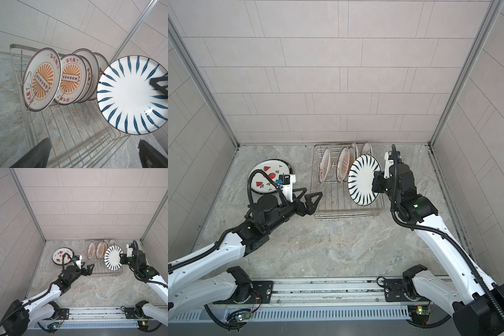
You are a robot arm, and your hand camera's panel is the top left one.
Input: How far left or right should I steer the arm to line up with the striped plate at <134, 94>?
A: right: 4.7 inches B: left: 4.7 inches
Output: A
Input: How far must the end effector move forward until its tips are level with the striped plate at <134, 94>?
A: 29.6 inches B: 14.2 inches C: 6.8 inches
Output: C
